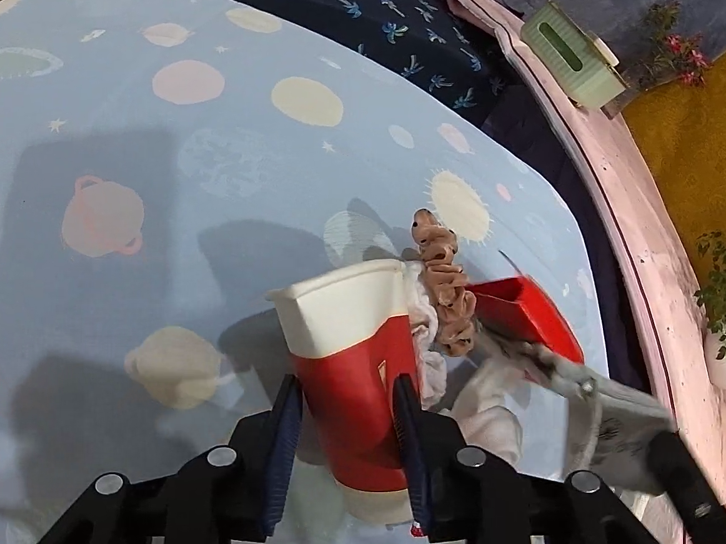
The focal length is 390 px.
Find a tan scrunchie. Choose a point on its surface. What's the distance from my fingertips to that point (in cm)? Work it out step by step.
Where the fingertips would meet: at (345, 383), depth ≈ 13.1 cm
Tan scrunchie: at (446, 282), depth ≈ 16.7 cm
Forward = object depth − fingertip depth = 16.7 − 13.1 = 3.6 cm
Right of the fingertips ≈ 4.5 cm
Down from the fingertips ≈ -3.5 cm
Total distance = √(forward² + right² + down²) = √(3.6² + 4.5² + (-3.5)²) = 6.7 cm
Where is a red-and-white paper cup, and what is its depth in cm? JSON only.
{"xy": [345, 321], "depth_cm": 10.1}
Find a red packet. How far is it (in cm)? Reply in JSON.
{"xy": [516, 308], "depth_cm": 18.2}
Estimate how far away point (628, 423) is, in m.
0.12
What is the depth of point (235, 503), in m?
0.07
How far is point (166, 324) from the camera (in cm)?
14.8
